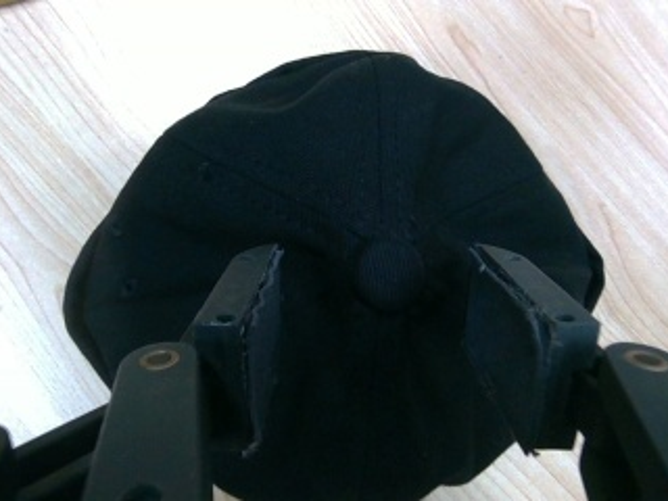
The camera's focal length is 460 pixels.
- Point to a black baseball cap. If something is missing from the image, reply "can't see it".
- (345,188)
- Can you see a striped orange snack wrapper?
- no
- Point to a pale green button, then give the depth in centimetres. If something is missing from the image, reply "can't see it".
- can't see it
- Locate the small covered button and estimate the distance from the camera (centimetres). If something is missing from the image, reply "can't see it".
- (391,274), 11.0 centimetres
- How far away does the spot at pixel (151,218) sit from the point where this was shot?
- about 12.8 centimetres
